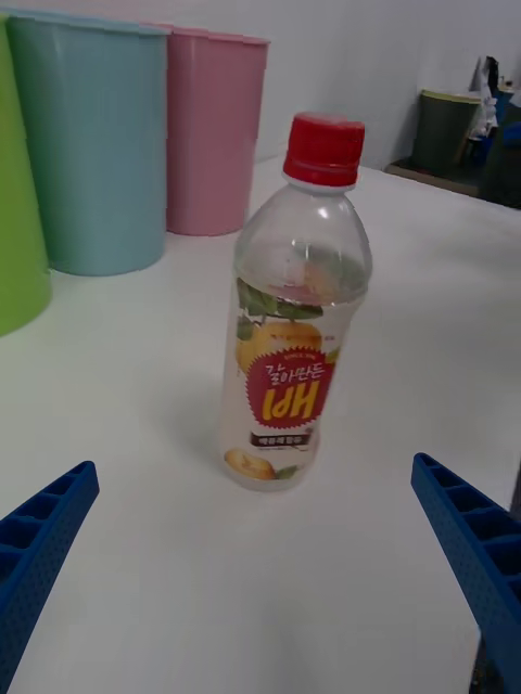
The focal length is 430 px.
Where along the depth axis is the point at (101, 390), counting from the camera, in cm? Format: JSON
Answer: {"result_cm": 32.6}
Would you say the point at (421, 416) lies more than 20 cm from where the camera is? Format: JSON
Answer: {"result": true}
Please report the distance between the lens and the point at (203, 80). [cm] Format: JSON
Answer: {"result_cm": 45.8}
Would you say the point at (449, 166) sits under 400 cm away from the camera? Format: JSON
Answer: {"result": true}
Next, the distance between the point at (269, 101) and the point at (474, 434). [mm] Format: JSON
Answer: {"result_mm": 782}
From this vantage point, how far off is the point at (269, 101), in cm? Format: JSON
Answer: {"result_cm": 85.0}
